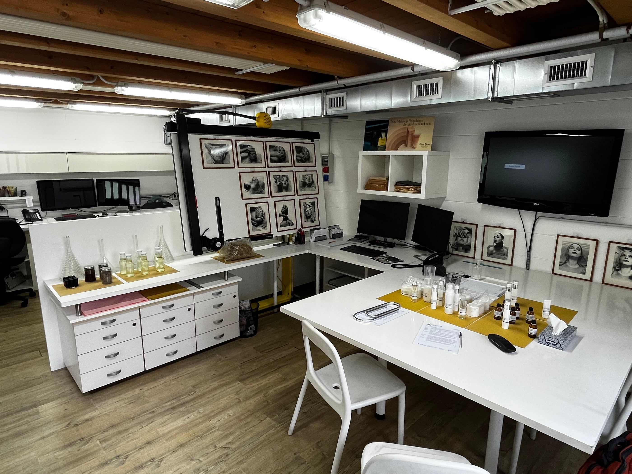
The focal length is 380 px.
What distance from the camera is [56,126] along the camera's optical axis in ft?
18.2

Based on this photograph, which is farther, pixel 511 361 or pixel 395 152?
pixel 395 152

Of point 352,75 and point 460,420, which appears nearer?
point 460,420

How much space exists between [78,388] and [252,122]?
3443mm

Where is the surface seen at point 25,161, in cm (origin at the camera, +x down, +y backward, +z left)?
(-99, -507, 383)

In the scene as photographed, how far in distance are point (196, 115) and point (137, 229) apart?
275 centimetres

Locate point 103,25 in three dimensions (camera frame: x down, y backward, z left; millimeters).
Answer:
(-1159, -2102, 1165)

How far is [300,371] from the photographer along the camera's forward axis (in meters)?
3.05

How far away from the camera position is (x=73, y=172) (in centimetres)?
551

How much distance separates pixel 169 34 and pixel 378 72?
175 cm

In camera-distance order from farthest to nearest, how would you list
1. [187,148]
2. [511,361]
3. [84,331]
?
1. [187,148]
2. [84,331]
3. [511,361]

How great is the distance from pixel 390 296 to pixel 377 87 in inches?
72.8

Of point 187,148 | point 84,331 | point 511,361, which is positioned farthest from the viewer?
point 187,148

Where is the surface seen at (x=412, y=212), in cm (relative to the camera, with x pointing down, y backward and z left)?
(-25, -385, -97)

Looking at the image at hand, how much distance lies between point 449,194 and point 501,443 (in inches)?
79.6

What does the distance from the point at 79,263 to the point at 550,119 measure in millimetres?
3749

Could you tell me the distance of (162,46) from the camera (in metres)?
2.55

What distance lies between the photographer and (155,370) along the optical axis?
10.1 ft

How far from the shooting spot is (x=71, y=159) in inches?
215

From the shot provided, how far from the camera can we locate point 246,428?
7.95 feet

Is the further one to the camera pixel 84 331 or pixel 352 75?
pixel 352 75

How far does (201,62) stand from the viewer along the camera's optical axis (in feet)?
10.1

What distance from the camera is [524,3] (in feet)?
5.68
